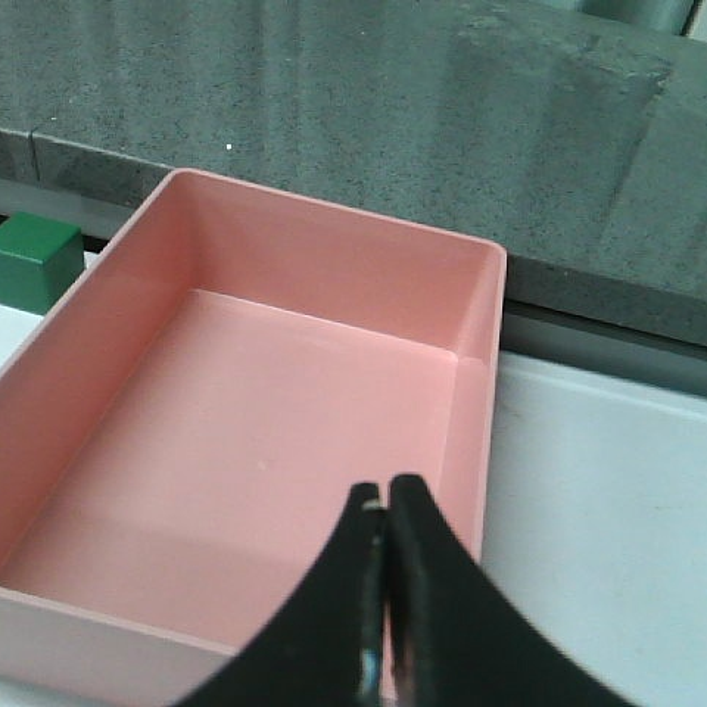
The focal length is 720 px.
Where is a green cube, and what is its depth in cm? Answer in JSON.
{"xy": [31, 257], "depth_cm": 49.6}
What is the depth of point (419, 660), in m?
0.07
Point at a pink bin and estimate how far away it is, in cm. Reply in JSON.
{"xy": [264, 349], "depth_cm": 52.6}
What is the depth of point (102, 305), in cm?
42.8
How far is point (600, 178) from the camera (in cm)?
62.4
